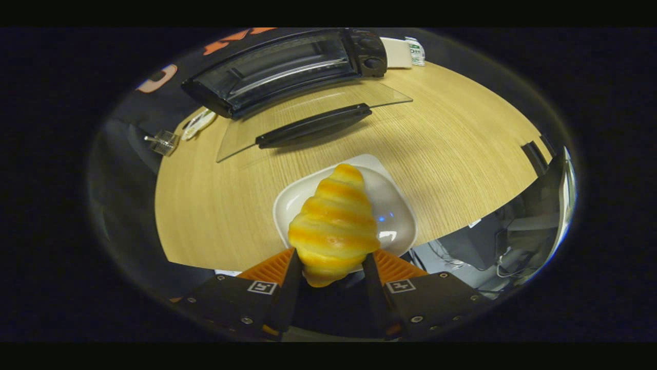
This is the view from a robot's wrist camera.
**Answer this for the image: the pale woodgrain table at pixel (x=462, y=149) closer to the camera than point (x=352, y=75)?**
yes

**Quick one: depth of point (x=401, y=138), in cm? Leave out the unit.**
20.7

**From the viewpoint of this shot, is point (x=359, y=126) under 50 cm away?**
yes

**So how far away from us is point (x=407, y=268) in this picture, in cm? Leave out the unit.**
9.3

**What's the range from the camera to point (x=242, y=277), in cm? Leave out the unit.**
8.1

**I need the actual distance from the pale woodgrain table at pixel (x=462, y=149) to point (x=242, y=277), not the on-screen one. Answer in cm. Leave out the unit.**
29.7

